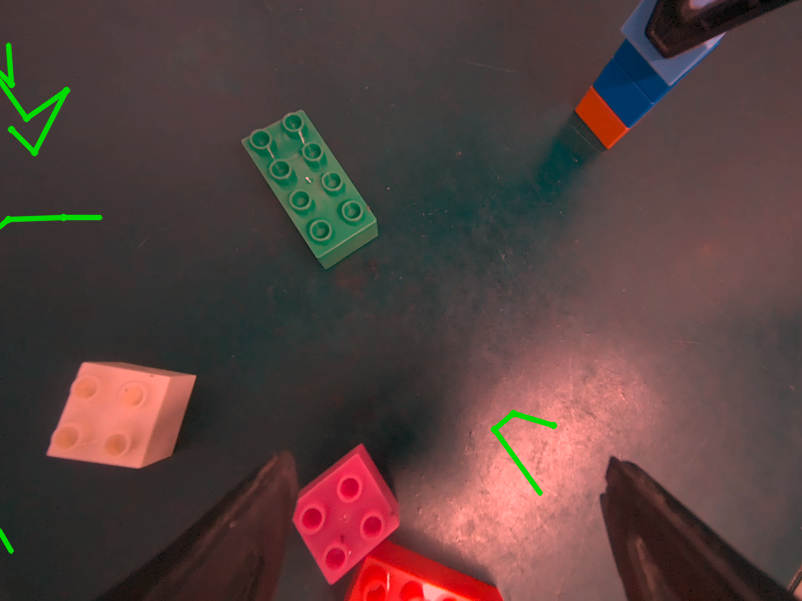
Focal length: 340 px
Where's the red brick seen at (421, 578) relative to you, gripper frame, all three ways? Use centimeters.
left by 1.2 cm, then down by 6.4 cm, then forward by 0.8 cm
